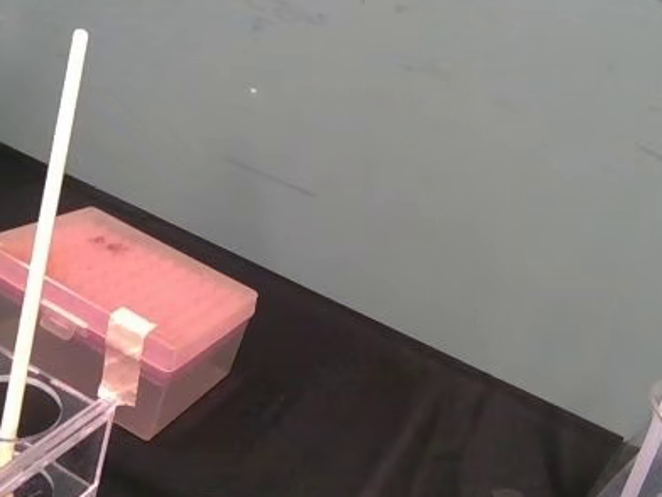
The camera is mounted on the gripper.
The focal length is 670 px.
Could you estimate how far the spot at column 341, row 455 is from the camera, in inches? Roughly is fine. ~14 inches
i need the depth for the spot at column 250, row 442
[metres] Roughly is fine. ~0.33 metres
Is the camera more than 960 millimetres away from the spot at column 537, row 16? Nope
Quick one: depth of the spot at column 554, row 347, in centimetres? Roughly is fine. ~74 centimetres
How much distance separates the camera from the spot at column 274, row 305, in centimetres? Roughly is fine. ~46 centimetres
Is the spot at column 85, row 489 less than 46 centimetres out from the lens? Yep
